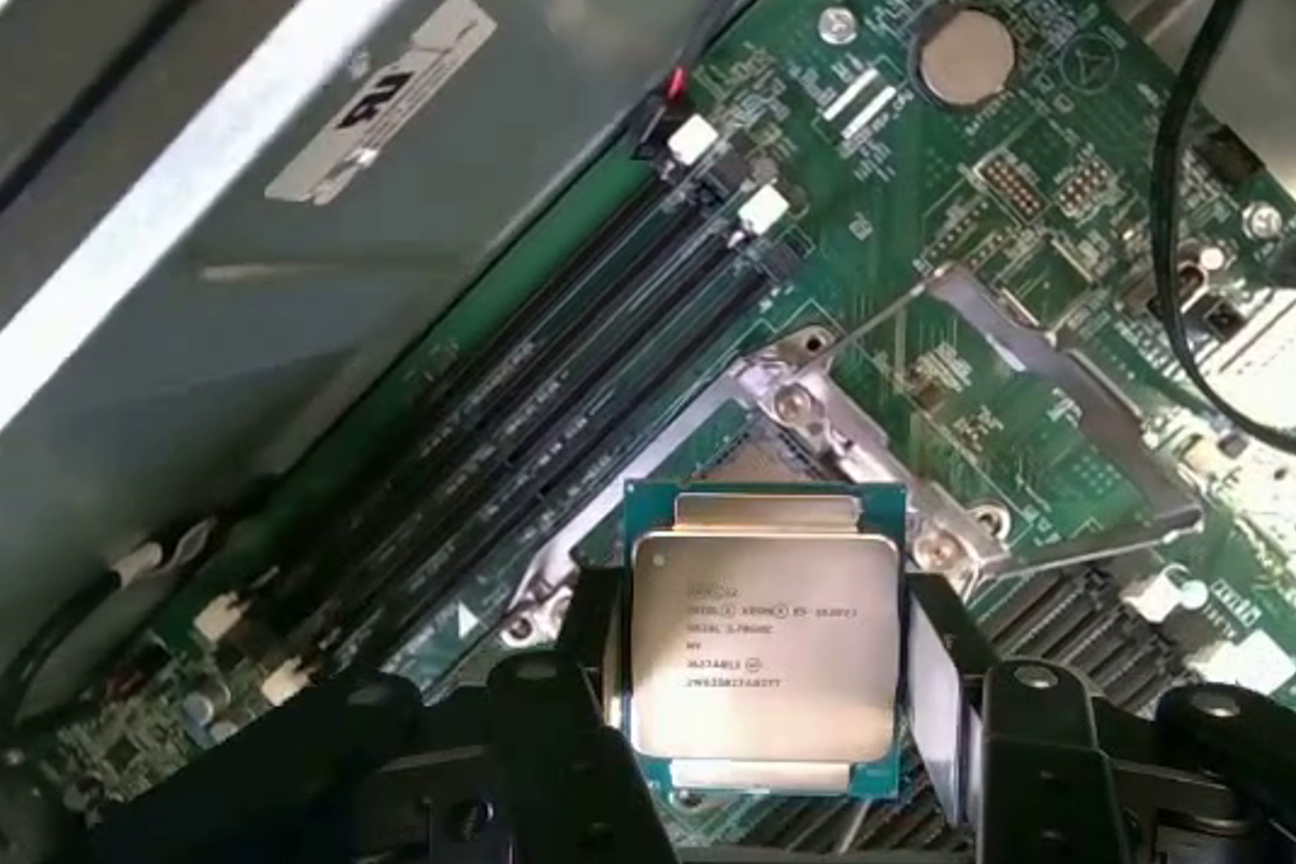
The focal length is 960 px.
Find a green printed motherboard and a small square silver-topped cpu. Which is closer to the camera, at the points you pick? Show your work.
Green printed motherboard: at (882, 158), depth ≈ 21.1 cm
Small square silver-topped cpu: at (765, 627), depth ≈ 14.0 cm
Comparison: 14.0 < 21.1
Closer: small square silver-topped cpu
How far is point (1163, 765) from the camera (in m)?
0.099
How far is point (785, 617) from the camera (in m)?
0.140
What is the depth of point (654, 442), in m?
0.217
